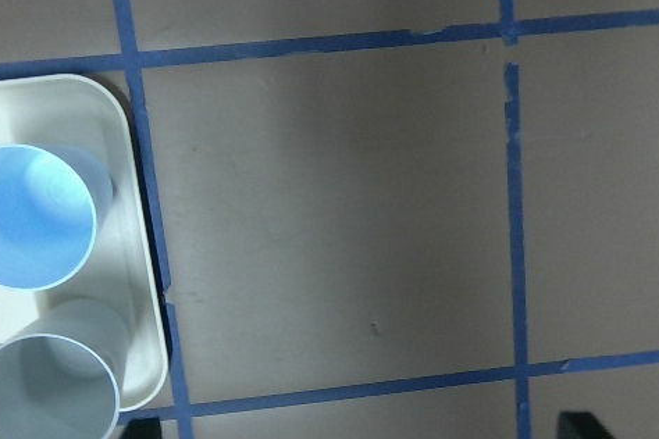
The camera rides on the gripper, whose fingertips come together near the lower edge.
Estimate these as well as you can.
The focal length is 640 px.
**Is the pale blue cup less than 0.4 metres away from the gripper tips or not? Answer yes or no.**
yes

